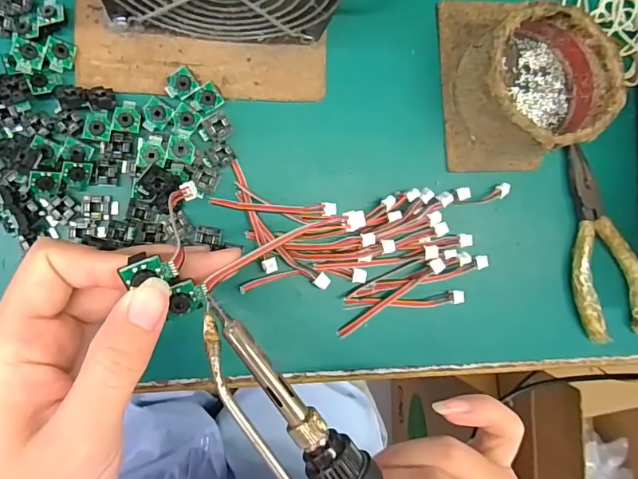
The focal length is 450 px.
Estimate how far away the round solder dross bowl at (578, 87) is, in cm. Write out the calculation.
Edges: (550, 0), (550, 149)
Physical size ≈ 9.0 cm
Size in pixels = 149 - 0 = 149 px
Distance from the camera = focal length × physical size / size in pixels = 450 × 9.0 / 149 = 27.2 cm
